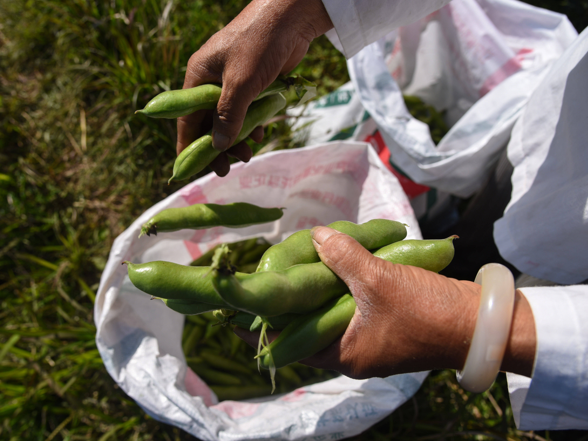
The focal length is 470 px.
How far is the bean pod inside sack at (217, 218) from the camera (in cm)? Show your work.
Endpoints: (143, 224), (282, 210)
Physical size ≈ 12.7 cm
Apparent size = √((282 − 143)² + (224 − 210)²) = 140 px
Depth = focal length × physical size / apparent size = 470 × 12.7 / 140 = 42.6 cm
